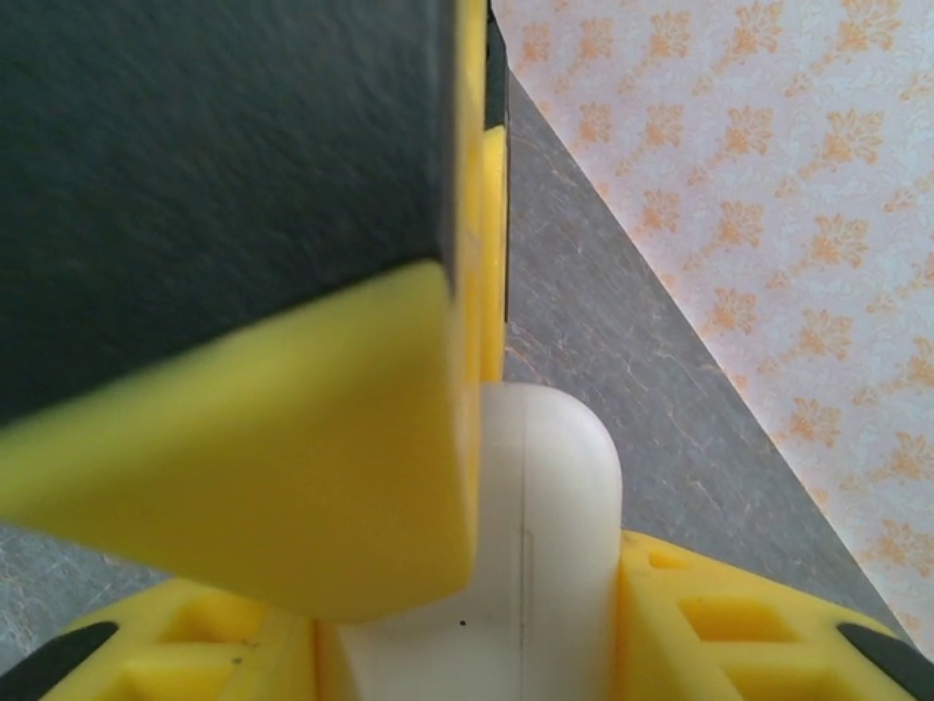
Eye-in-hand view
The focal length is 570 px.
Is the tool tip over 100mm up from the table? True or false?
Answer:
true
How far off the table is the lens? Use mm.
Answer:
329mm
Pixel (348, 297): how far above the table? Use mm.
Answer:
294mm
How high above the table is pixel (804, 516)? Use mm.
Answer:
0mm
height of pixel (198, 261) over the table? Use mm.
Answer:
289mm
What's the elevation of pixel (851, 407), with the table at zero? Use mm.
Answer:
76mm
